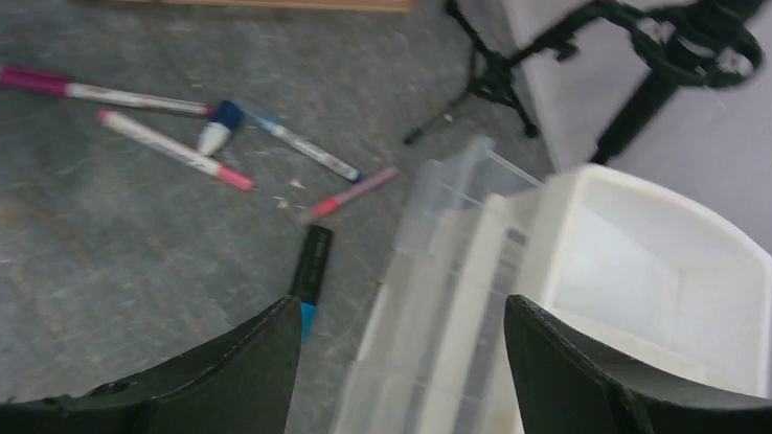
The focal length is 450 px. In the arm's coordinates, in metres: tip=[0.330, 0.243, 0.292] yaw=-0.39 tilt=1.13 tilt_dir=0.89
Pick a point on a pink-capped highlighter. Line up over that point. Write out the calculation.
Pink-capped highlighter: pixel (17, 77)
Going straight down, the gripper lands at: (237, 316)
Error right in the picture ≈ -0.164 m
Error up in the picture ≈ 0.168 m
Picture right, in the arm's axes = (cos(yaw), sin(yaw)) = (cos(-0.39), sin(-0.39)) = (0.925, -0.380)
Picture up, in the arm's axes = (-sin(yaw), cos(yaw)) = (0.380, 0.925)
Move = error right × picture right + error up × picture up = -0.164 × (0.925, -0.380) + 0.168 × (0.380, 0.925) = (-0.088, 0.218) m
Goal = tip + move = (0.330, 0.243) + (-0.088, 0.218) = (0.242, 0.461) m
Distance to move = √((-0.088)² + 0.218²) = 0.235 m
Lined up before the move (within 0.02 m)? 0.235 ≥ 0.02, so no
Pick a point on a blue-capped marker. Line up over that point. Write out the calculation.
Blue-capped marker: pixel (226, 117)
Going straight down, the gripper lands at: (237, 316)
Error right in the picture ≈ -0.024 m
Error up in the picture ≈ 0.168 m
Picture right, in the arm's axes = (cos(yaw), sin(yaw)) = (cos(-0.39), sin(-0.39)) = (0.925, -0.380)
Picture up, in the arm's axes = (-sin(yaw), cos(yaw)) = (0.380, 0.925)
Move = error right × picture right + error up × picture up = -0.024 × (0.925, -0.380) + 0.168 × (0.380, 0.925) = (0.042, 0.165) m
Goal = tip + move = (0.330, 0.243) + (0.042, 0.165) = (0.372, 0.408) m
Distance to move = √(0.042² + 0.165²) = 0.170 m
Lined up before the move (within 0.02 m)? 0.170 ≥ 0.02, so no
